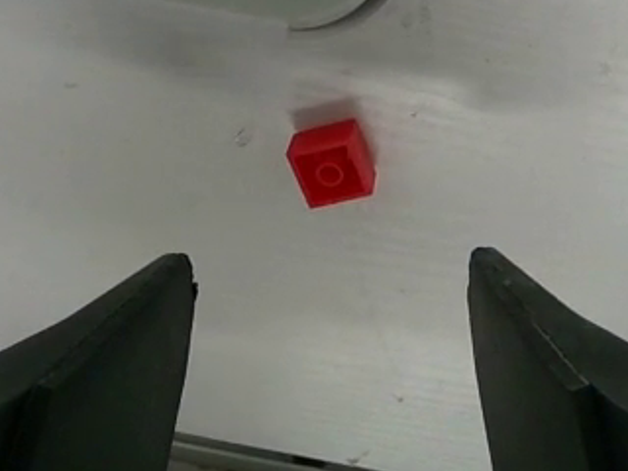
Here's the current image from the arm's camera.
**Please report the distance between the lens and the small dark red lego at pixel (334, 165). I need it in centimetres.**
That's 18cm.

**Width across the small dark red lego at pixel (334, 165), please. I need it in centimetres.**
Around 2cm, I'd say.

